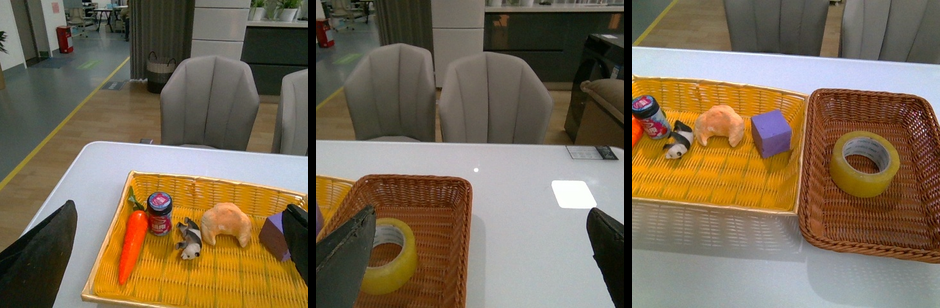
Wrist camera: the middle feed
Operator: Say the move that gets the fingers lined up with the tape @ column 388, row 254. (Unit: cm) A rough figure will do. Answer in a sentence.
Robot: The sideways and vertical offset from the gripper's axis to the tape @ column 388, row 254 is 14 cm to the left and 31 cm down.
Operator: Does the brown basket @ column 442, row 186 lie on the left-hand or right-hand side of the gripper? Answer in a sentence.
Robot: Aligning the TCP with the brown basket @ column 442, row 186 requires a shift to the left.
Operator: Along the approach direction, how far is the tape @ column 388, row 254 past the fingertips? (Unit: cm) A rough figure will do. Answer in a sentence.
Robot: Only counting the approach direction, the tape @ column 388, row 254 is forward of the fingertip plane by 23 cm.
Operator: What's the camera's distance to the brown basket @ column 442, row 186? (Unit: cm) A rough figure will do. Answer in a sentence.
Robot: Along the camera's viewing axis, the brown basket @ column 442, row 186 is 54 cm out.
